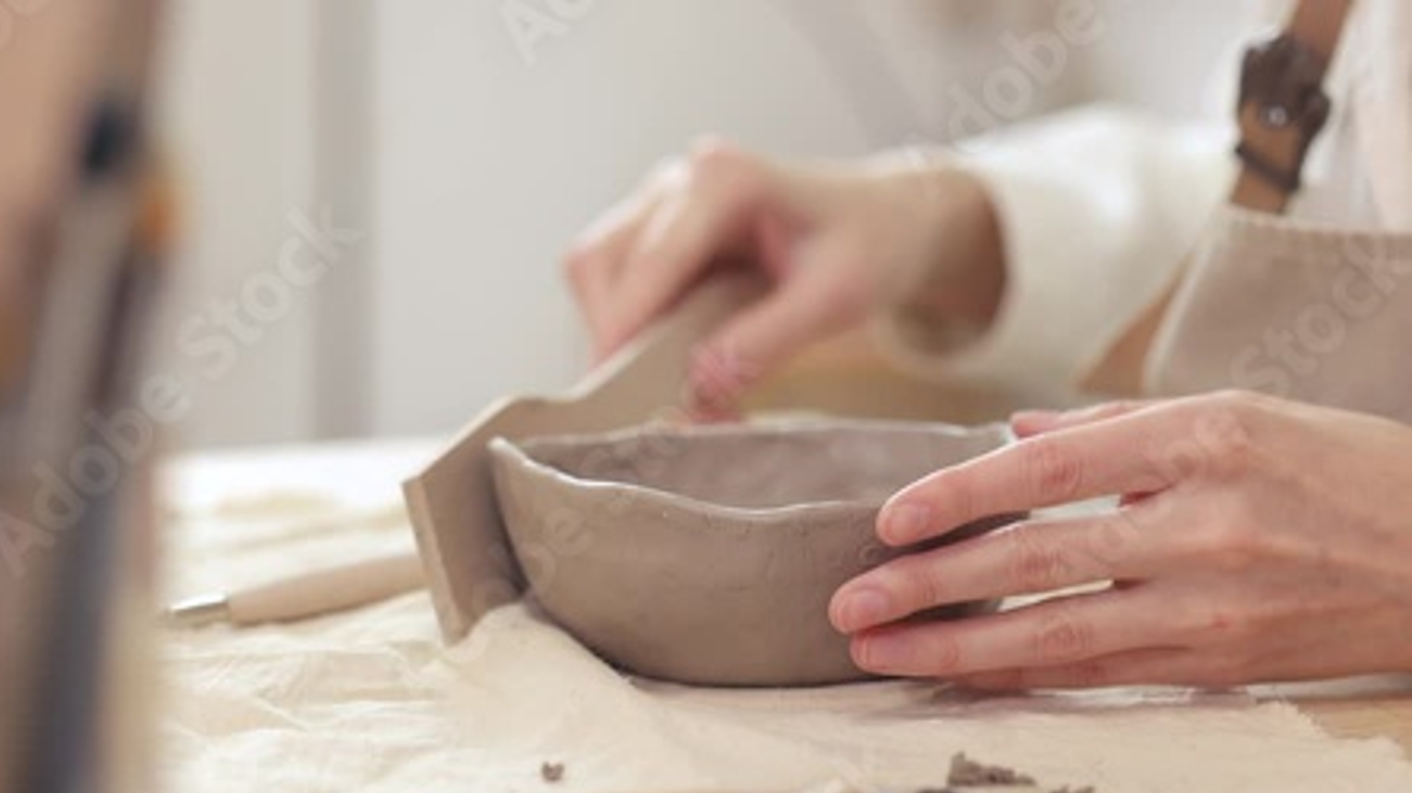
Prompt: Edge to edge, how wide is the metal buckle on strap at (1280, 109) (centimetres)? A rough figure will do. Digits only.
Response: 3

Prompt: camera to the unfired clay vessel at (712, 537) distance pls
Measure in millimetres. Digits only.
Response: 863

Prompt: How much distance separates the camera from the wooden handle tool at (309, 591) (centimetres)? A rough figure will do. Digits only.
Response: 97

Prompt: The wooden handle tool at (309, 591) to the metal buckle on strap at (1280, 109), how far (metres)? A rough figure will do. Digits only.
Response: 0.39

